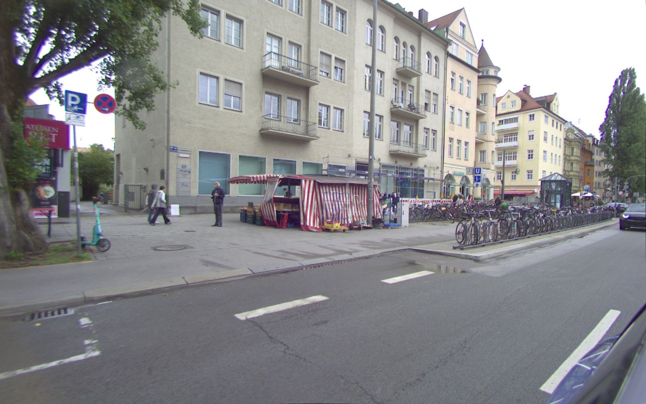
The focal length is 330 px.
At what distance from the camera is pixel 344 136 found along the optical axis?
27.6m

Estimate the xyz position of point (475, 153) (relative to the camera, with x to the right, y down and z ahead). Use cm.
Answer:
(2024, -558, 4316)

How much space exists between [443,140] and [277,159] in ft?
73.4

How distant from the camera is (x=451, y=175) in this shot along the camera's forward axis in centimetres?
4033

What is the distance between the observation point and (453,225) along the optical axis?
675 inches

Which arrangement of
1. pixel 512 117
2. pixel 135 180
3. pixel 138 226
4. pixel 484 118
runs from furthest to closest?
pixel 512 117 > pixel 484 118 > pixel 135 180 > pixel 138 226

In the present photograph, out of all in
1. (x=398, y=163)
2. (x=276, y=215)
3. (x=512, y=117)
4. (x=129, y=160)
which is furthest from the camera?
(x=512, y=117)

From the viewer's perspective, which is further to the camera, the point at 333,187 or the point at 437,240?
the point at 333,187

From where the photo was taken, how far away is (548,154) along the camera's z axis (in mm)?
63618

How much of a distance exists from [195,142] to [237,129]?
285cm

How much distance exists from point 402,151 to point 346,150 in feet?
21.3

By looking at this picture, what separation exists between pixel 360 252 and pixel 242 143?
15035mm

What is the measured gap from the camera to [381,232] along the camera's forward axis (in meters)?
13.2

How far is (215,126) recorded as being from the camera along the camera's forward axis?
20334mm

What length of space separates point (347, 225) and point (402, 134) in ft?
71.4

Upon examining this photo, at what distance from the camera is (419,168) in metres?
32.7

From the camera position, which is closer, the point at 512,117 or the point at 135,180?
the point at 135,180

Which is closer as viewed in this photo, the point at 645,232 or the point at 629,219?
the point at 645,232

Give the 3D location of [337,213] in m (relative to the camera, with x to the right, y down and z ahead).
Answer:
(0.77, 0.64, 13.94)

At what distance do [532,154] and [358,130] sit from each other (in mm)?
49452

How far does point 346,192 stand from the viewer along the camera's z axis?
14569 mm

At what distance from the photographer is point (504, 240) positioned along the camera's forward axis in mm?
11172

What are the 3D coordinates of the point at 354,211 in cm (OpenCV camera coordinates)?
(152, 53, 1402)
